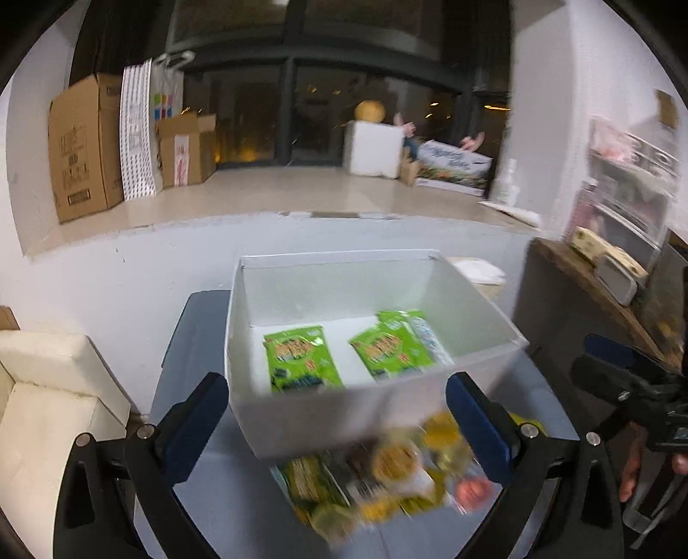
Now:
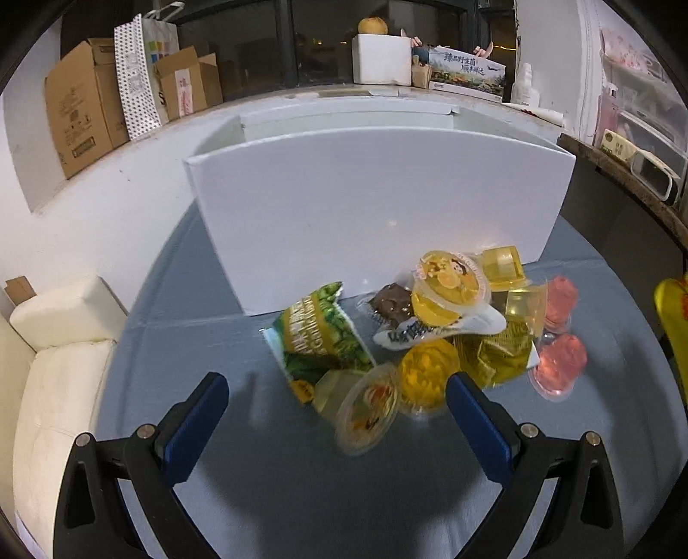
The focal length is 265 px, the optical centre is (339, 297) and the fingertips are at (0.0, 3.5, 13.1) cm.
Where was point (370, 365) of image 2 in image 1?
[346, 506]
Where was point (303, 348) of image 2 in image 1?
[305, 495]
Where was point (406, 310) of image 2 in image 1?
[367, 470]
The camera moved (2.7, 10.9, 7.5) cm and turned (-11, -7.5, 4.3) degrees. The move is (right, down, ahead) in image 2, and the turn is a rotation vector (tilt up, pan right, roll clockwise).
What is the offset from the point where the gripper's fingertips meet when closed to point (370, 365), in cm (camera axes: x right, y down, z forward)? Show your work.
Match in image 1: (346, 506)
Lens distortion: too large to triangulate
Depth ≈ 13.9 cm
Right of the camera = (x - centre x) × depth / focal length = (370 - 339) × 13.9 / 265 = 1.6 cm
Down from the camera = (y - centre y) × depth / focal length = (365 - 297) × 13.9 / 265 = 3.6 cm
From the fingertips = (right, down, depth) - fingertips = (1.6, 3.6, 13.9) - (0.0, 3.5, 13.1) = (1.6, 0.1, 0.8) cm
Between the fingers? maybe
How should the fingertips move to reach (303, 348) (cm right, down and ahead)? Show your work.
Match in image 1: (305, 495)
Lens distortion: too large to triangulate
Depth ≈ 14.1 cm
Right of the camera = (x - centre x) × depth / focal length = (303 - 339) × 14.1 / 265 = -1.9 cm
Down from the camera = (y - centre y) × depth / focal length = (348 - 297) × 14.1 / 265 = 2.7 cm
From the fingertips = (right, down, depth) - fingertips = (-1.9, 2.7, 14.1) - (0.0, 3.5, 13.1) = (-1.9, -0.8, 1.0) cm
Between the fingers? maybe
